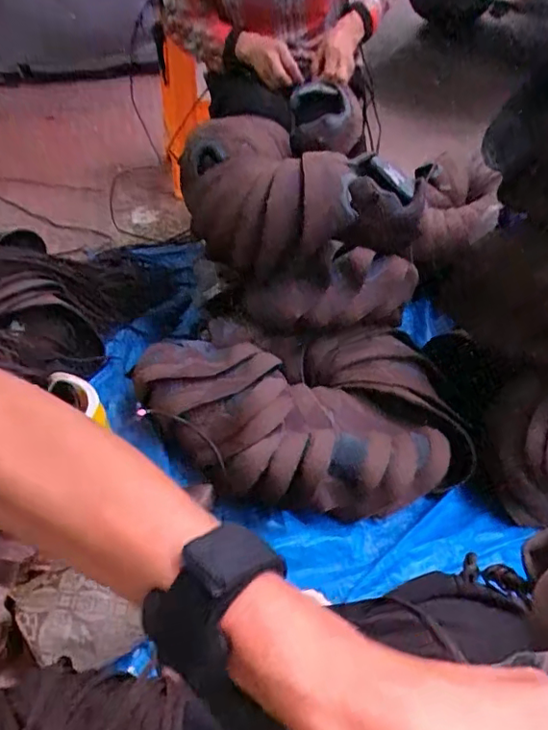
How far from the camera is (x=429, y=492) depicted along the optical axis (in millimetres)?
808

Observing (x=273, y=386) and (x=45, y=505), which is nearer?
(x=45, y=505)

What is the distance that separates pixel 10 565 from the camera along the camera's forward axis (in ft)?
2.563

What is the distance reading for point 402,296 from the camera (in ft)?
3.196

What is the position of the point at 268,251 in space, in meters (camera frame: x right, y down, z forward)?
(-0.009, -0.198, 0.982)

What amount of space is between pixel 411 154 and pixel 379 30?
343 millimetres

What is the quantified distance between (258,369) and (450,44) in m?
0.941

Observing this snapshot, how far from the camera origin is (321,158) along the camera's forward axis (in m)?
0.891

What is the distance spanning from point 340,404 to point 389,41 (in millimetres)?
811

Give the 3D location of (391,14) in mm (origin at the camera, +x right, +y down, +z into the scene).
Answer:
(232, -691, 1112)

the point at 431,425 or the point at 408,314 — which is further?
the point at 408,314

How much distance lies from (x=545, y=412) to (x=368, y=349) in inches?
10.64

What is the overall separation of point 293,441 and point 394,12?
89.7 cm

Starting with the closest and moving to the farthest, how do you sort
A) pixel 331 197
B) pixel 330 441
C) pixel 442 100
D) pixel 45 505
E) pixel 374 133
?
pixel 45 505, pixel 330 441, pixel 331 197, pixel 374 133, pixel 442 100

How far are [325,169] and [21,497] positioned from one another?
82.5 centimetres

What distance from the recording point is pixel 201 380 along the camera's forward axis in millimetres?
850

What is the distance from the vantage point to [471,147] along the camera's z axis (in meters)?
1.506

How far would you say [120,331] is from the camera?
1046 mm

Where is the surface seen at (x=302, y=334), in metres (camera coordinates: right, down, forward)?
(0.047, -0.051, 0.942)

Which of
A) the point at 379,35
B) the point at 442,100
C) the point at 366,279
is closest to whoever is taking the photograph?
the point at 366,279

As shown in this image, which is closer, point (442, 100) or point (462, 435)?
point (462, 435)

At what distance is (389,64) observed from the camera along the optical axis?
4.047 ft

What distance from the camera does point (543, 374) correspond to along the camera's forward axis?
2.502 feet
